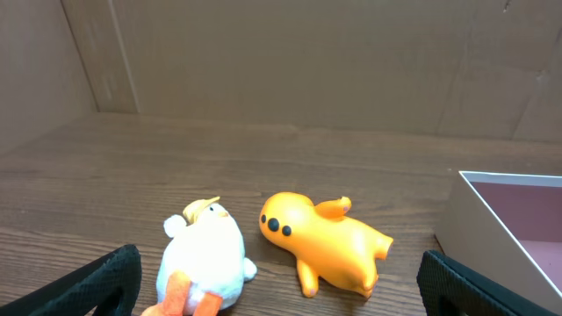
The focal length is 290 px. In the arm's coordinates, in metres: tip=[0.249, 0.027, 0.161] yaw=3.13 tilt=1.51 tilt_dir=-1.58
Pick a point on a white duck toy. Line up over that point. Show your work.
White duck toy: at (204, 258)
Going straight down, the gripper lands: below the image
Gap right in the image ≈ -0.061 m
Gap up in the image ≈ 0.093 m
Image right, in the arm's axes = (cos(yaw), sin(yaw)) = (cos(3.13), sin(3.13)) = (-1.000, 0.012)
Image up, in the arm's axes = (-sin(yaw), cos(yaw)) = (-0.012, -1.000)
Move = gap right · image right + gap up · image up = -0.061 · (-1.000, 0.012) + 0.093 · (-0.012, -1.000) = (0.060, -0.094) m
New position = tip + move = (0.249, 0.027) + (0.060, -0.094) = (0.309, -0.067) m
Length of the move = √(0.060² + (-0.094)²) = 0.112 m
Lined up already (within 0.02 m)? 0.112 ≥ 0.02, so no
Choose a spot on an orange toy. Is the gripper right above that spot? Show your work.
Orange toy: at (329, 241)
Going straight down, the gripper lands: below the image
Gap right in the image ≈ 0.047 m
Gap up in the image ≈ 0.125 m
Image right, in the arm's axes = (cos(yaw), sin(yaw)) = (cos(3.13), sin(3.13)) = (-1.000, 0.012)
Image up, in the arm's axes = (-sin(yaw), cos(yaw)) = (-0.012, -1.000)
Move = gap right · image right + gap up · image up = 0.047 · (-1.000, 0.012) + 0.125 · (-0.012, -1.000) = (-0.049, -0.124) m
New position = tip + move = (0.249, 0.027) + (-0.049, -0.124) = (0.200, -0.097) m
Length of the move = √((-0.049)² + (-0.124)²) = 0.133 m
Lined up (within 0.02 m)? 0.133 ≥ 0.02, so no
